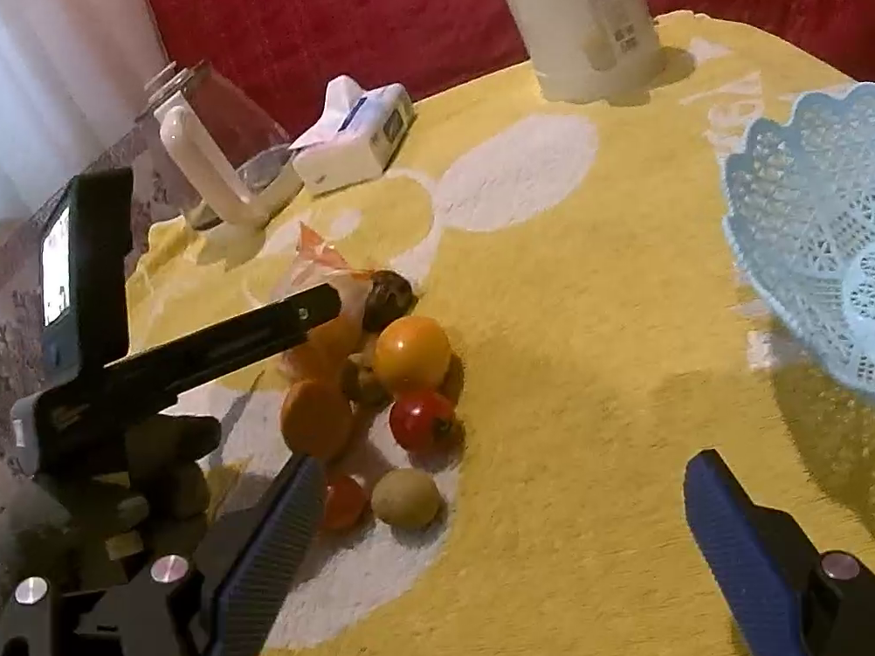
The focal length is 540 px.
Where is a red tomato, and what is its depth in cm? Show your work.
Location: (420, 417)
Opposite edges: (418, 391), (425, 450)
Span in pixels = sqrt((425 - 418)**2 + (450 - 391)**2) = 59 px
True span ~ 2.6 cm
Distance from the camera = focal length * true span / span in pixels = 540 * 2.6 / 59 = 23.8 cm
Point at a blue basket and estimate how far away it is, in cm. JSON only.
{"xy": [866, 211], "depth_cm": 21.6}
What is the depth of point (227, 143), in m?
0.490
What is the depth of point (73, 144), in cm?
70.4
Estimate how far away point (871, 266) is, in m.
0.201
